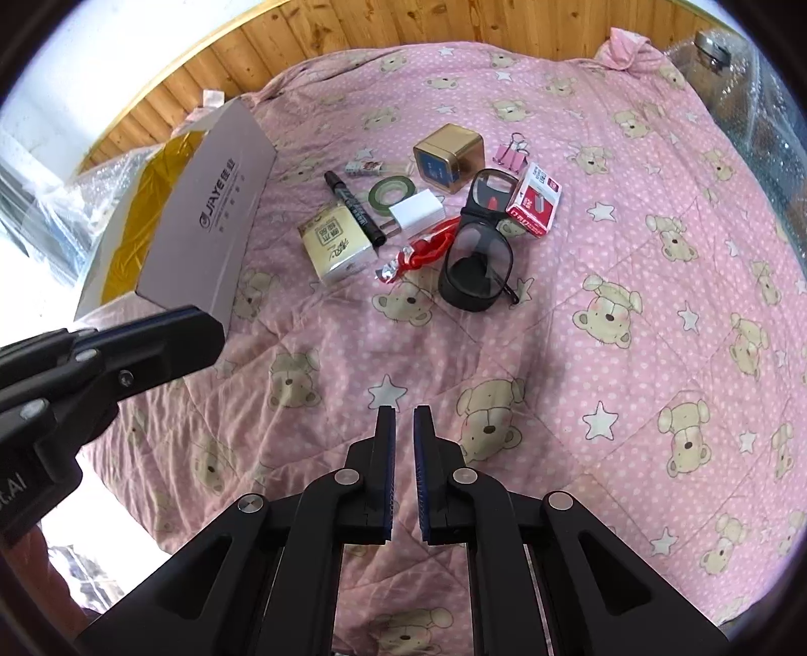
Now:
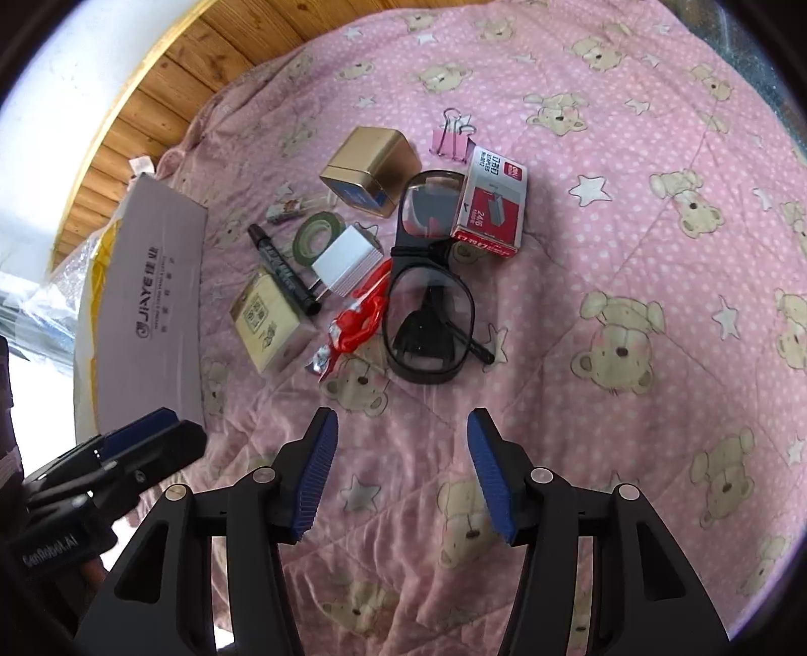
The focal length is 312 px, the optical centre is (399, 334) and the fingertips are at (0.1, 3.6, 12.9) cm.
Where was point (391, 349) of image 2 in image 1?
[448, 275]
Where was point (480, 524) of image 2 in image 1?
[498, 420]
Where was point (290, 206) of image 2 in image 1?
[370, 165]
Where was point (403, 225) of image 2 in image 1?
[473, 196]
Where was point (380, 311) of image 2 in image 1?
[447, 244]
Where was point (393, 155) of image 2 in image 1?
[473, 151]
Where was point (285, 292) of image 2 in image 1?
[358, 222]
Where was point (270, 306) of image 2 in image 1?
[345, 228]
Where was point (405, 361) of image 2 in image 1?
[456, 285]
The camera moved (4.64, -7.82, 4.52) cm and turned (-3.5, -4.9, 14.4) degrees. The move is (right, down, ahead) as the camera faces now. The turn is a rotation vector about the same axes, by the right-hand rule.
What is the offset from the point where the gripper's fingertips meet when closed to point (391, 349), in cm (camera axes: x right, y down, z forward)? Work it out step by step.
Match in image 1: (448, 275)
Lens distortion: small
With the camera's turn undone = (448, 275) rotated by (3.5, 4.9, -14.4) degrees = (457, 240)
Parallax in y = 240 - 349 = -109 px
Pixels from centre = 240 - 334 = -94 px
Depth = (focal length * move down - pixels from centre * move ahead) / parallax = (312 * (-7.82) - (-94) * 4.52) / (-109) = (-2439.84 - (-424.88)) / (-109) = -2014.96 / (-109) = 18.5 cm
Right of the camera = (x - centre x) * depth / focal length = (391 - 399) * 18.5 / 312 = -0.5 cm
Down from the camera = (y - centre y) * depth / focal length = (349 - 334) * 18.5 / 312 = 0.9 cm
Offset = (right, down, depth) - fingertips = (-0.5, 0.9, 18.5) - (0.1, 3.6, 12.9) = (-0.6, -2.7, 5.6) cm
Would the fingertips close on that exact spot? no
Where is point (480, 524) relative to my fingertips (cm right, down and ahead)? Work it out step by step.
Match in image 1: (498, 420)
Lens distortion: too large to triangulate
Estimated depth: about 14.3 cm
Right of the camera: about 4.4 cm
Down from the camera: about 10.3 cm
Offset = (right, down, depth) - fingertips = (4.4, 10.3, 14.3) - (0.1, 3.6, 12.9) = (4.3, 6.7, 1.4) cm
Would the fingertips close on that exact spot? no
